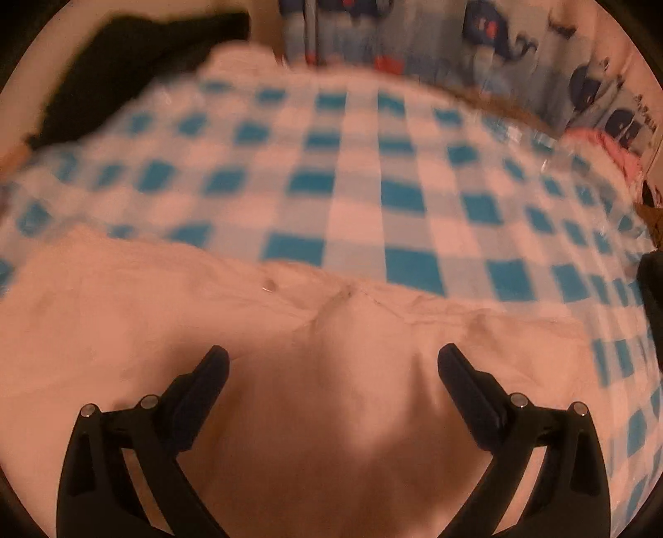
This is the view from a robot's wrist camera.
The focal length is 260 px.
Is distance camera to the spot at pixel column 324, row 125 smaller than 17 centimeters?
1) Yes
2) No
2)
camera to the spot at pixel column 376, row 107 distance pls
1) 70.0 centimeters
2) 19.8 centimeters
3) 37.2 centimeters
3)
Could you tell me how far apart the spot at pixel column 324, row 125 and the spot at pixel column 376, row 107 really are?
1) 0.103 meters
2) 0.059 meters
1)
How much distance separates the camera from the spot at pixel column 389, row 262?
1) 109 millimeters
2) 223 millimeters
2)
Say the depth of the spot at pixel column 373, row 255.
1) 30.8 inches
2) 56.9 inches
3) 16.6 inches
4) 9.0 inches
4)
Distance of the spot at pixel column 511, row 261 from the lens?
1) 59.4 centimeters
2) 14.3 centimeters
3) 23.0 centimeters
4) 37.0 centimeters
3)
